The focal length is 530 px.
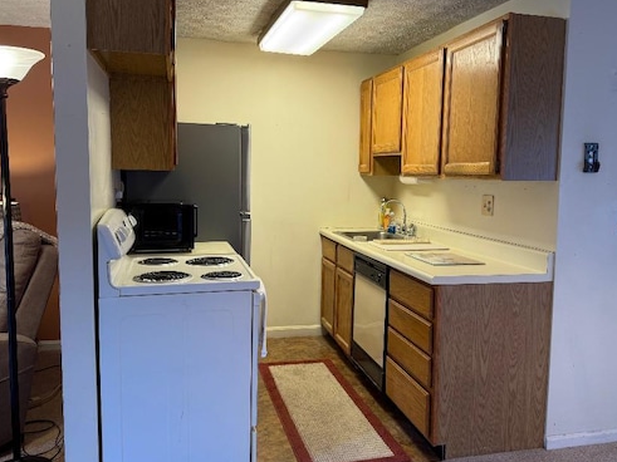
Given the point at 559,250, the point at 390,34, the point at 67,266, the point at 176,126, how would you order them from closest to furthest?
the point at 67,266 < the point at 559,250 < the point at 176,126 < the point at 390,34

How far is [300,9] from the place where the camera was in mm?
2856

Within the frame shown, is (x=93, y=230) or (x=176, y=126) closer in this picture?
(x=93, y=230)

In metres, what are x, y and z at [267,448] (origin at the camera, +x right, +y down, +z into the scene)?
(-0.20, 1.07, 2.66)

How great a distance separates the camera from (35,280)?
2761 millimetres

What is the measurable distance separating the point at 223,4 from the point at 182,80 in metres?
1.01

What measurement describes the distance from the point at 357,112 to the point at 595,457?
294cm

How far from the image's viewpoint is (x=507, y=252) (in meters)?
2.84

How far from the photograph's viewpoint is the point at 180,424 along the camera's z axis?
2.25m

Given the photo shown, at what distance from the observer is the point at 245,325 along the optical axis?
7.46ft

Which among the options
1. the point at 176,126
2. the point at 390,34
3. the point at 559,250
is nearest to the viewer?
the point at 559,250

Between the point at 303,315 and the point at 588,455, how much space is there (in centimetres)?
238

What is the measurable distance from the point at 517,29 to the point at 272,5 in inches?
56.3

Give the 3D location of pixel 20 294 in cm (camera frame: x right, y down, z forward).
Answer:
(-142, 31, 272)

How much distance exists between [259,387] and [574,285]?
6.45 feet

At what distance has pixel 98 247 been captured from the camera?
216 centimetres

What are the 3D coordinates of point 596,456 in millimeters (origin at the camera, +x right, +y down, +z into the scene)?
(1404, 1101, 2554)

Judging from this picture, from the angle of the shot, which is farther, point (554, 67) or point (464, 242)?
point (464, 242)

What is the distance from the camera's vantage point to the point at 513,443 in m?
2.59

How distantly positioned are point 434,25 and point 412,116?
26.0 inches

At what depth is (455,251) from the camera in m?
3.29

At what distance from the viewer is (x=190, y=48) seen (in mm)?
3976

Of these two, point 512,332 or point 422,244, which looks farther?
point 422,244
